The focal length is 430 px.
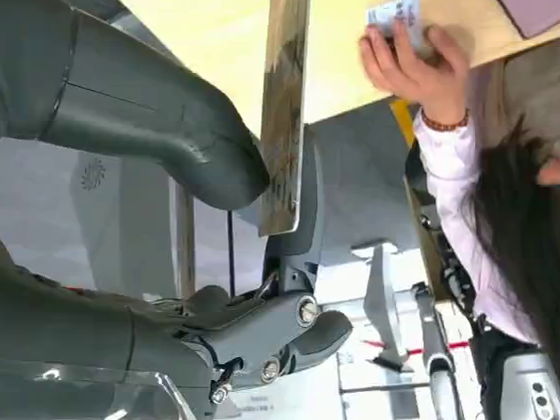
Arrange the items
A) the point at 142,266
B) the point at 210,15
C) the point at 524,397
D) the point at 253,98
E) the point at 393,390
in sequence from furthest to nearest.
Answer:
the point at 393,390, the point at 524,397, the point at 142,266, the point at 253,98, the point at 210,15

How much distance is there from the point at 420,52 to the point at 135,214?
0.872 m

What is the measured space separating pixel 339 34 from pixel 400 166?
2.084 m

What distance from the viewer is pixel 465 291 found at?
68.78 inches

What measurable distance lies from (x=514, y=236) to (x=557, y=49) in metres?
0.279

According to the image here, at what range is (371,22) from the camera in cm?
46.1

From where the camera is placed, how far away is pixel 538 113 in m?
0.652

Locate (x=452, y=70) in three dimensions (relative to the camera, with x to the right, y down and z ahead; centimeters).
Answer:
(19.4, -15.7, 49.6)

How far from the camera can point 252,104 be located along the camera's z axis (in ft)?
1.852

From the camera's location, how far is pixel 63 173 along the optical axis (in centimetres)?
221.3

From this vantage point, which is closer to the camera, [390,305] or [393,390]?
[390,305]

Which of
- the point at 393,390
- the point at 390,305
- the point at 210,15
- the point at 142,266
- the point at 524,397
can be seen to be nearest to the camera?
the point at 210,15

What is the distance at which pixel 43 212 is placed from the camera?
2585 millimetres

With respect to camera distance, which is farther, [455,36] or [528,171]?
[528,171]

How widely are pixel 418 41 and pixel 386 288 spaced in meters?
3.294

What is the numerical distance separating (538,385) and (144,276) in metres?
1.373

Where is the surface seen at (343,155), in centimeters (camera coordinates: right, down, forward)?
(33.1, -28.6, 228.9)

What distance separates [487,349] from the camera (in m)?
1.625

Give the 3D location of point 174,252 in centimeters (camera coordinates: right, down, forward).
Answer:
(-31.2, 12.7, 125.5)

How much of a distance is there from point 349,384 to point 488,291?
15.257ft

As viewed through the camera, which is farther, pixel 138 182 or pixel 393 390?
pixel 393 390

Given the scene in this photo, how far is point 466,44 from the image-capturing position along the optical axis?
0.509 metres

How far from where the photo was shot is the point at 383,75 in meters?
0.493
